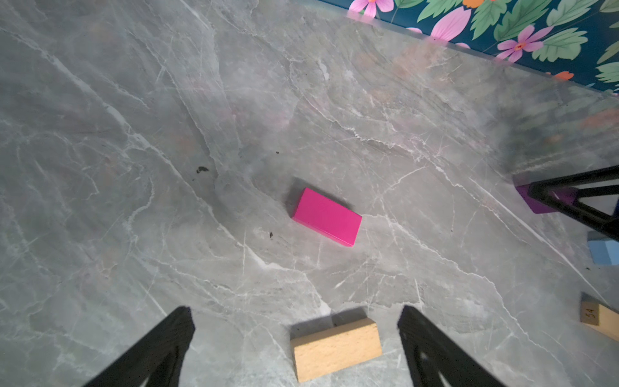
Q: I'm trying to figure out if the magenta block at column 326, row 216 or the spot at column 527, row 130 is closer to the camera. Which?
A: the magenta block at column 326, row 216
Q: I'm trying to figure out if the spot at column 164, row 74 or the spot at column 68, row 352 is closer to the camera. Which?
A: the spot at column 68, row 352
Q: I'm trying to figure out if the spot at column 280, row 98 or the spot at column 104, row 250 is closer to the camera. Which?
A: the spot at column 104, row 250
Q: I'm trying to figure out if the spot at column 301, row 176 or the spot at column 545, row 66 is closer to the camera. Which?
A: the spot at column 301, row 176
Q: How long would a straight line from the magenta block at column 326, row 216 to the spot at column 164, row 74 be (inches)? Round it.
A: 8 inches
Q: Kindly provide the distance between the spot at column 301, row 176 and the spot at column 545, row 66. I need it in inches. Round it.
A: 17 inches
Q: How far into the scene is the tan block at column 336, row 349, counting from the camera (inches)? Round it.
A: 7 inches
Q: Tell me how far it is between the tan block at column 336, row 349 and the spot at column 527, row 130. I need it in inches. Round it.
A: 15 inches
